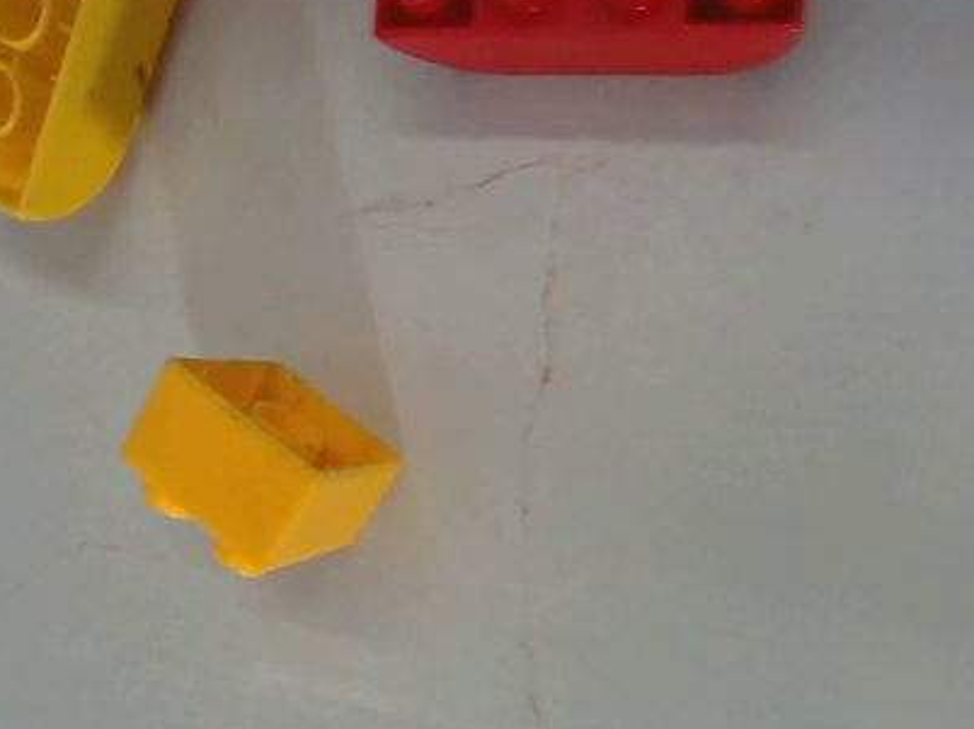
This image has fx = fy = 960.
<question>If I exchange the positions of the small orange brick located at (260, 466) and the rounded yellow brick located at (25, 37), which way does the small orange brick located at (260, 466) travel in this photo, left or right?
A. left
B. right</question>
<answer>A</answer>
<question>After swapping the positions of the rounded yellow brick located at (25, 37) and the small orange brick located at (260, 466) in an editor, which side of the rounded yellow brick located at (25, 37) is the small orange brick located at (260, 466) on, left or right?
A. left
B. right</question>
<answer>A</answer>
